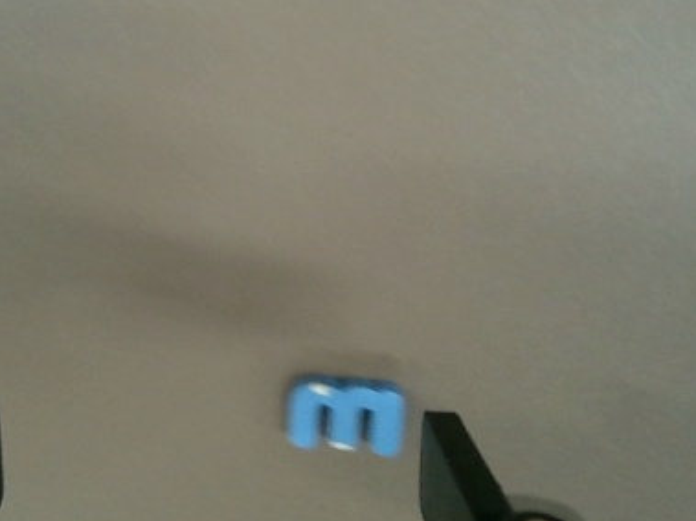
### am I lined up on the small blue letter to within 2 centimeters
No.

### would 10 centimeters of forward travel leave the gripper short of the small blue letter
No.

